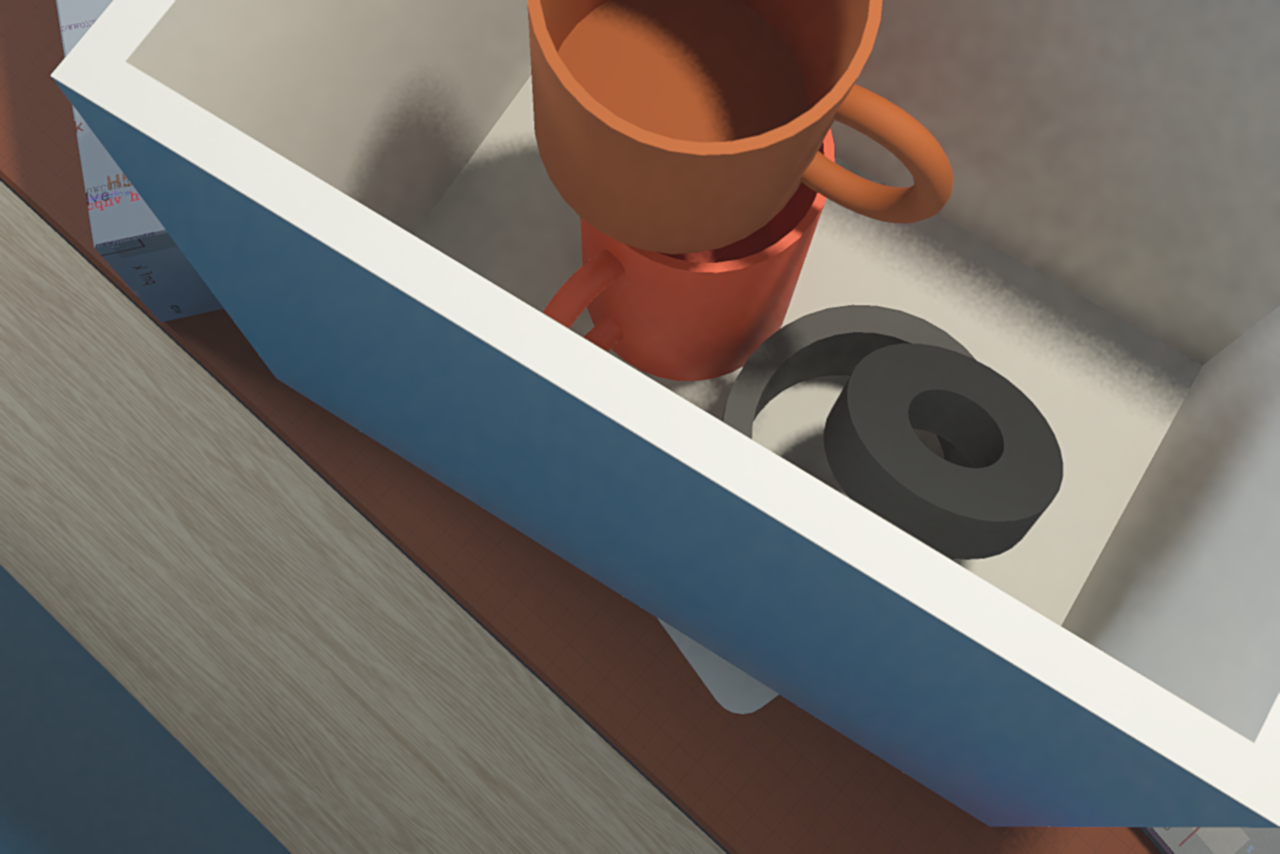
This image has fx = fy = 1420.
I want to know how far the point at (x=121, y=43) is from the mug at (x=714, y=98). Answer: 177 mm
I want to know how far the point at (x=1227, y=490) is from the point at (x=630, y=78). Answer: 210 mm
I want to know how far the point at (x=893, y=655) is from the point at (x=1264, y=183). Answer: 195 mm
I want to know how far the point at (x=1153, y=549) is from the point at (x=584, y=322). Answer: 215 mm
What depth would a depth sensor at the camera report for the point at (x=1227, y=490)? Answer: 401 mm
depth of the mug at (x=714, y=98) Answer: 426 mm
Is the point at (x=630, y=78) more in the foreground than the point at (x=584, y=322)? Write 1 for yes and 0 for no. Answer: 1
